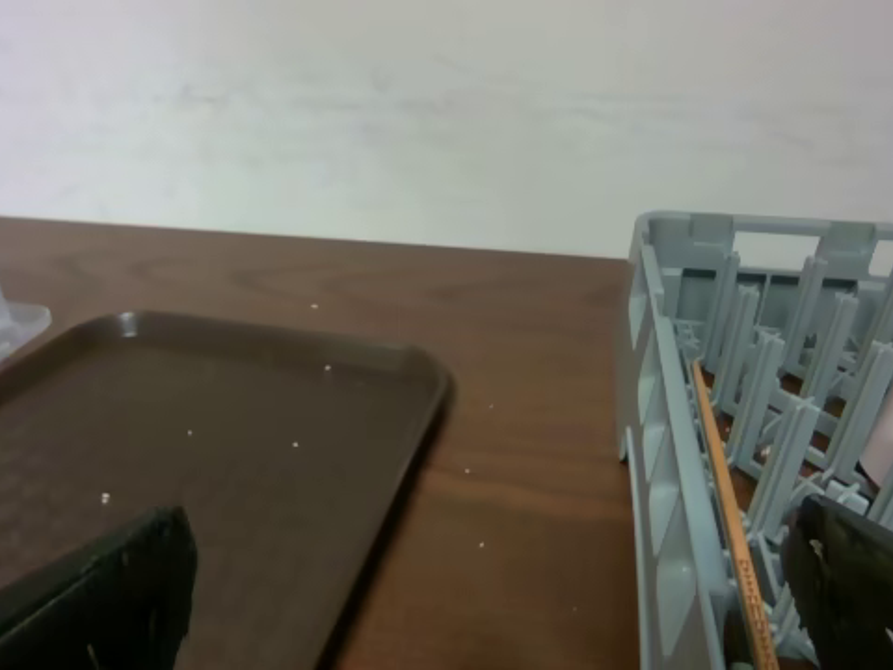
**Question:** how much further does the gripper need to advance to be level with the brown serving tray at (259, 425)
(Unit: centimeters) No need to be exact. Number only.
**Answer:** 25

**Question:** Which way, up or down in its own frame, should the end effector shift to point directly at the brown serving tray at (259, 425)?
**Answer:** down

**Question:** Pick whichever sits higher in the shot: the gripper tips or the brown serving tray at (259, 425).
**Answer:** the brown serving tray at (259, 425)

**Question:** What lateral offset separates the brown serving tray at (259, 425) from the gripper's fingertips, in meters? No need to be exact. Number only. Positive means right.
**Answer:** -0.14

